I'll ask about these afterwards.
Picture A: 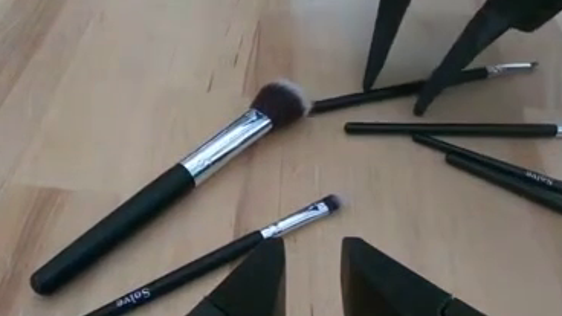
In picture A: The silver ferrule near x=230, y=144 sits 20.8 cm from the camera.
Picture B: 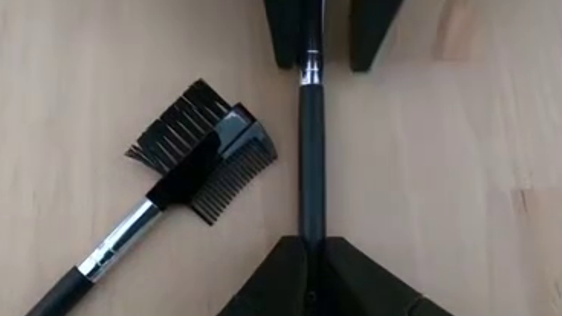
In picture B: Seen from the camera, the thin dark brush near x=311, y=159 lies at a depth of 10.2 cm.
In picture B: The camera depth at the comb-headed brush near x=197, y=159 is 10.0 cm.
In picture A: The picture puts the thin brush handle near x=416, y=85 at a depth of 25.4 cm.
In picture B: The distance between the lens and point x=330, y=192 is 10.3 cm.
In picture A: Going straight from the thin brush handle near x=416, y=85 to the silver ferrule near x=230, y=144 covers 10.5 cm.
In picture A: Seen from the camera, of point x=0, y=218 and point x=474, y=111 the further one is point x=474, y=111.
